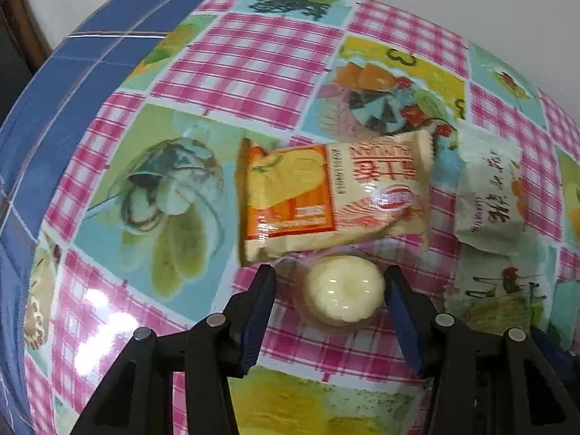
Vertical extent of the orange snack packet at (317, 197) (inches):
1.3
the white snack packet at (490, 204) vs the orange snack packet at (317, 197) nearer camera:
orange snack packet
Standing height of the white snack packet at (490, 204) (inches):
0.7
